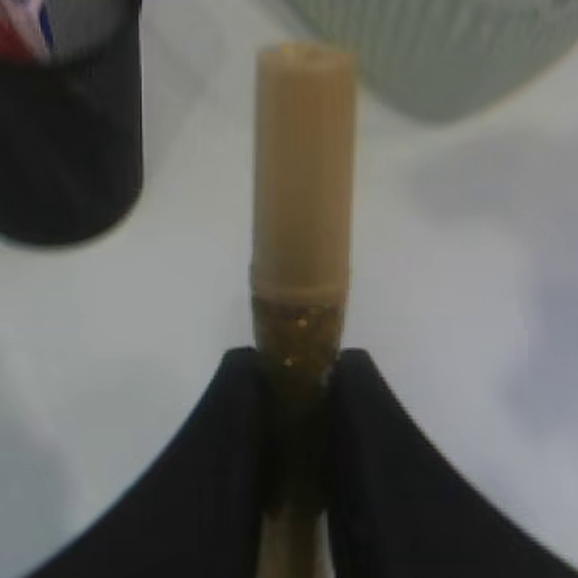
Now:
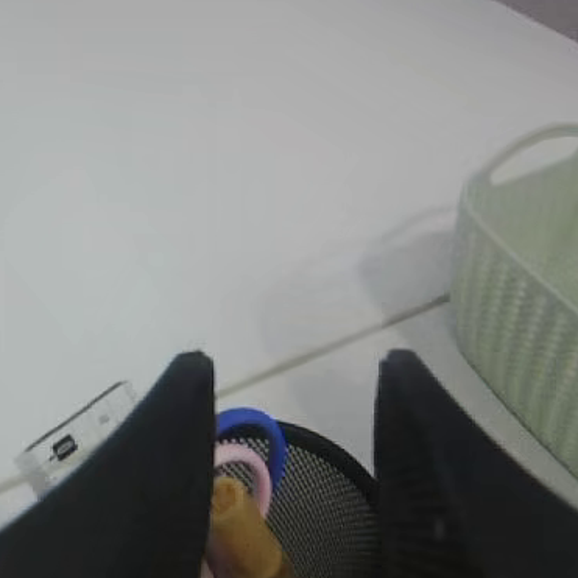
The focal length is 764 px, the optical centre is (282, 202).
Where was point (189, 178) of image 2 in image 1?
out of view
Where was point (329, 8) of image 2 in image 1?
out of view
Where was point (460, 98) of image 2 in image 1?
out of view
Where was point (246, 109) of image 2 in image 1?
out of view
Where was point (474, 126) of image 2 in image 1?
out of view
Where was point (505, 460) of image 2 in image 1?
on the gripper
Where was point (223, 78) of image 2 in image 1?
out of view
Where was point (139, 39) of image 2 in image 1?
out of view
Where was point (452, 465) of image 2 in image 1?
on the gripper
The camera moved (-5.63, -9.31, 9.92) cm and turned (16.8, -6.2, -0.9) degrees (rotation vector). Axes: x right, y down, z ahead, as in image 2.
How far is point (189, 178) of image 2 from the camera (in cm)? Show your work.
Same point in image 1: out of view, so can't triangulate
Estimated depth ≈ 50.4 cm
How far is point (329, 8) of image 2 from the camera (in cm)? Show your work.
Same point in image 1: out of view, so can't triangulate
Estimated depth ≈ 74.1 cm
